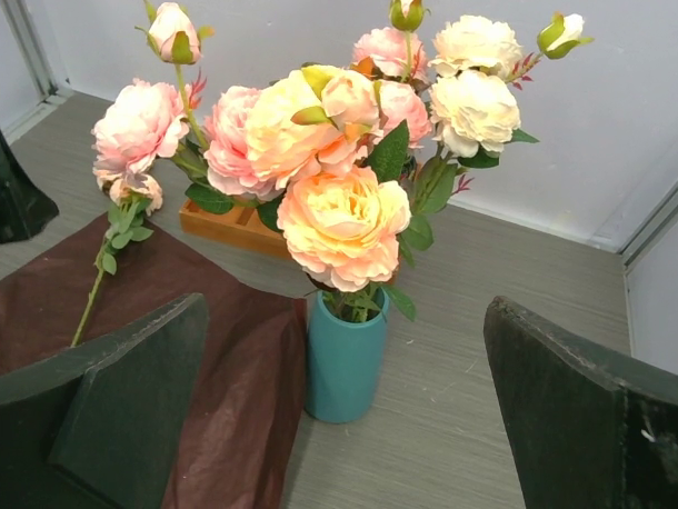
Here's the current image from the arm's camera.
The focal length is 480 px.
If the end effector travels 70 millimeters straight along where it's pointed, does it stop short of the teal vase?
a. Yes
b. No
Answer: a.
